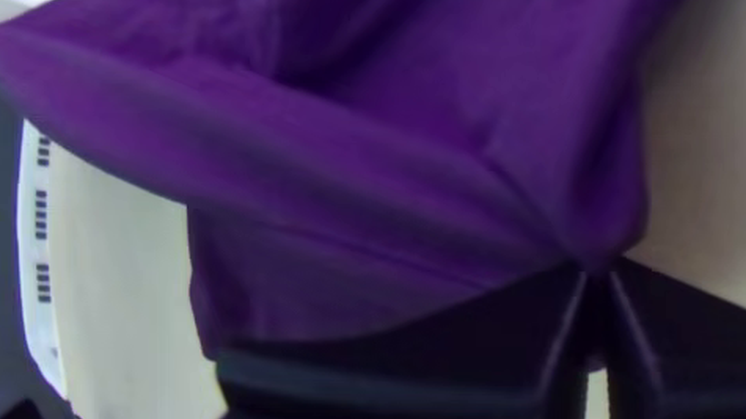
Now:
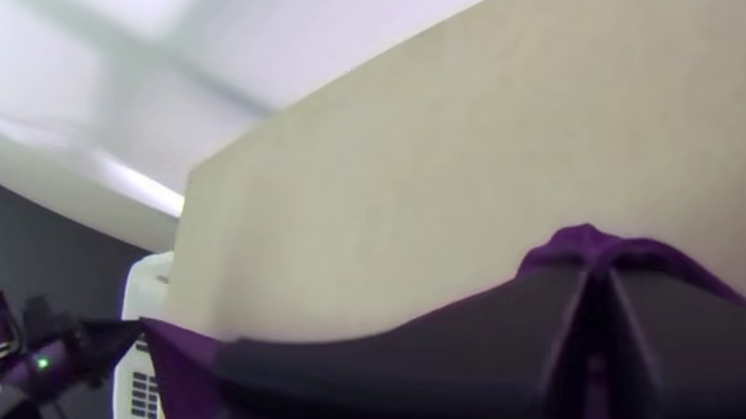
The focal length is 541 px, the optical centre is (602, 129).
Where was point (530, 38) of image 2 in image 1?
out of view
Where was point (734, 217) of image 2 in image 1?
out of view
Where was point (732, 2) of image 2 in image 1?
out of view
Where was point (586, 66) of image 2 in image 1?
out of view
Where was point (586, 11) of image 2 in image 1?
out of view
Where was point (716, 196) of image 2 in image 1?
out of view
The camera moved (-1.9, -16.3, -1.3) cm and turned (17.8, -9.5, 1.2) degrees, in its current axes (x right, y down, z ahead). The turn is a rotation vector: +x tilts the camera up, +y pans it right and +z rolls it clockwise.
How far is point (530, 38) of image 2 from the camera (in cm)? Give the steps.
Same point in image 1: out of view, so can't triangulate
Estimated depth ≈ 35.8 cm
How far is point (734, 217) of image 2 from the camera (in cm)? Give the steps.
Same point in image 1: out of view, so can't triangulate
Estimated depth ≈ 23.9 cm
